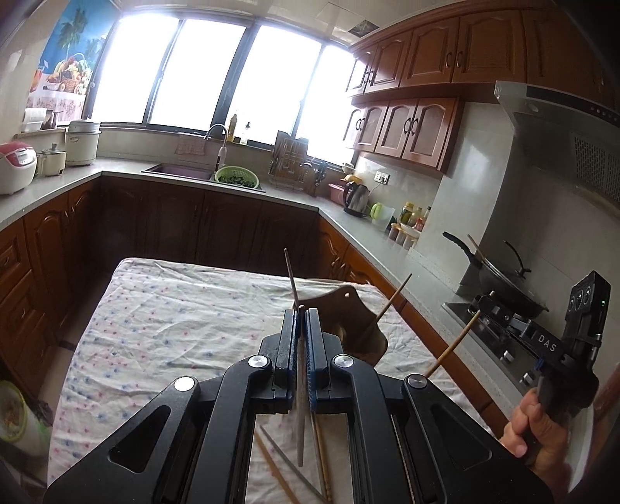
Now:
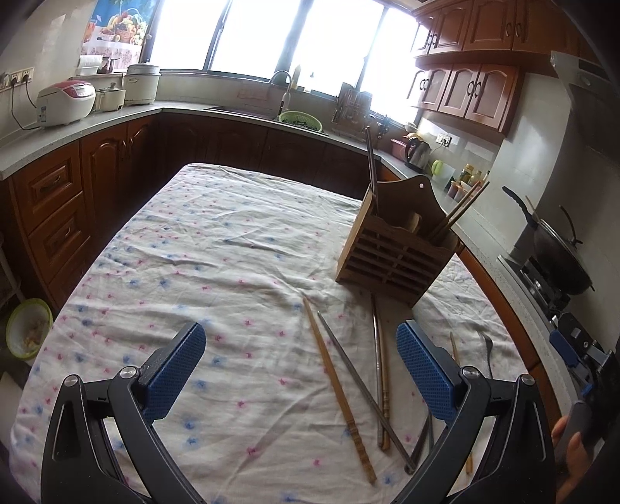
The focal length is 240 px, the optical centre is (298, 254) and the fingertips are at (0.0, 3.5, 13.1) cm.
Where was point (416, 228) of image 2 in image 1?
[342, 341]
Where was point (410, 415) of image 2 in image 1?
[352, 496]
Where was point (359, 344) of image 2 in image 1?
[299, 446]
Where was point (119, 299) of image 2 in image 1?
[95, 433]
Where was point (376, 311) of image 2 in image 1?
[313, 411]
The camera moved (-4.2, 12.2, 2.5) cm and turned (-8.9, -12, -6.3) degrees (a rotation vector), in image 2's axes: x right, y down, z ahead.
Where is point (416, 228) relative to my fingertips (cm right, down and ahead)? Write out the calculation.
In image 1: (342, 341)
Lens distortion: too large to triangulate
Depth by eye ≈ 28.4 cm
Right of the camera ≈ 15.4 cm
Down from the camera ≈ -3.4 cm
Offset = (right, down, depth) − fingertips = (15.4, -3.4, 28.4) − (0.0, 3.5, 13.1) = (15.4, -6.9, 15.3) cm
Would closing now pinch that exact spot? no
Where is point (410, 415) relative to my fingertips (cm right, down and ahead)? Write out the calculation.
In image 1: (352, 496)
Lens distortion: too large to triangulate
Depth by eye ≈ 20.0 cm
Right of the camera ≈ 12.4 cm
Down from the camera ≈ 17.9 cm
Offset = (right, down, depth) − fingertips = (12.4, 17.9, 20.0) − (0.0, 3.5, 13.1) = (12.4, 14.4, 6.9) cm
Would closing now pinch that exact spot? no
